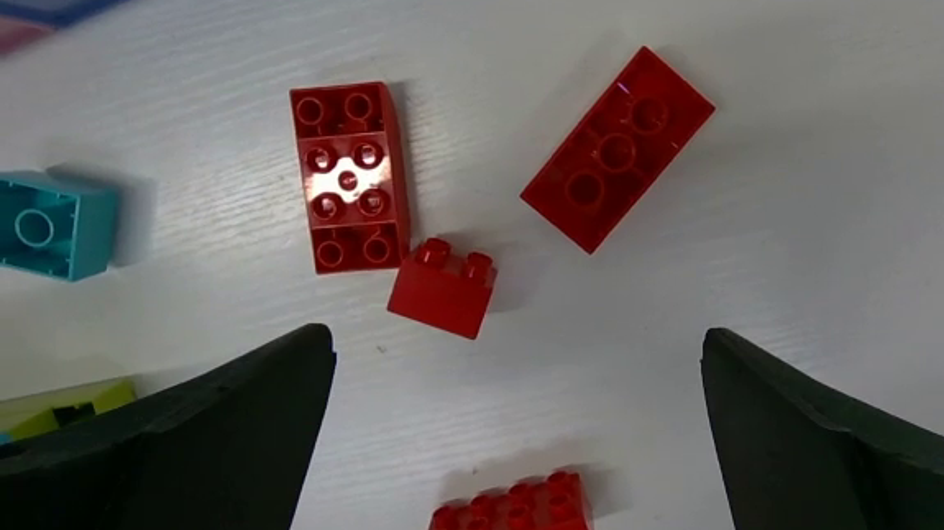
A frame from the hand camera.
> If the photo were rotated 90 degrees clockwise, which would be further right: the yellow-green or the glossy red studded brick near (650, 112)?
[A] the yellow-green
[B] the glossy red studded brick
[B] the glossy red studded brick
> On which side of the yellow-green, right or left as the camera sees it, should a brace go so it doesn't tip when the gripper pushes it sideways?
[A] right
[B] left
[B] left
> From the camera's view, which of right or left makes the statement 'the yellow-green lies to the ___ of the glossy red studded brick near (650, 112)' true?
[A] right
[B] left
[B] left
